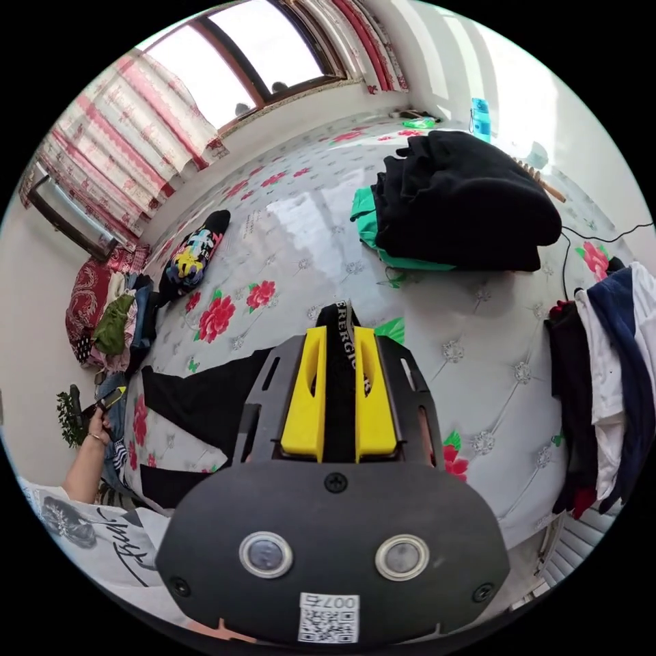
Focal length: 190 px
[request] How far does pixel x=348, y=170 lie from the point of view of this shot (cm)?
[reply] I'd say 62 centimeters.
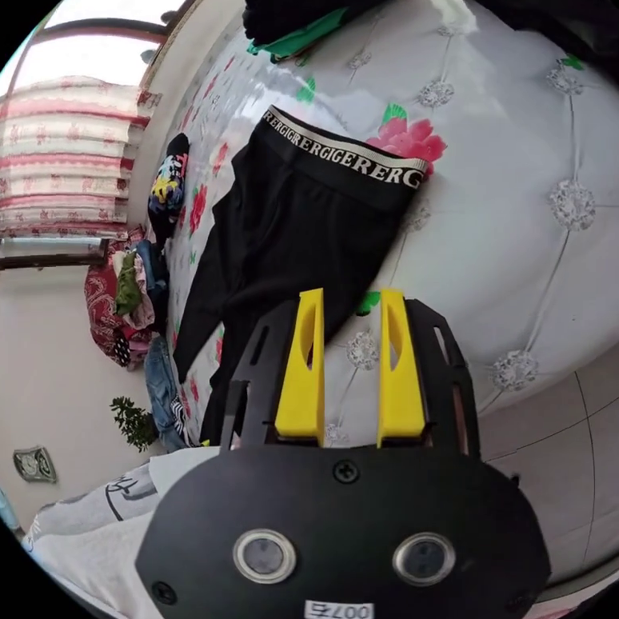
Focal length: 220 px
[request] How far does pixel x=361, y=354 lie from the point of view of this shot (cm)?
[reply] I'd say 22 centimeters.
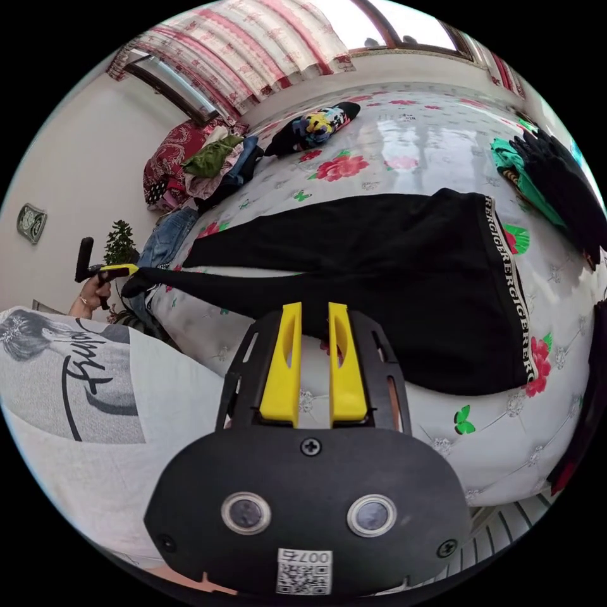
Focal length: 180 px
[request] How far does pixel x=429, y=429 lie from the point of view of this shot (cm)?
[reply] I'd say 17 centimeters.
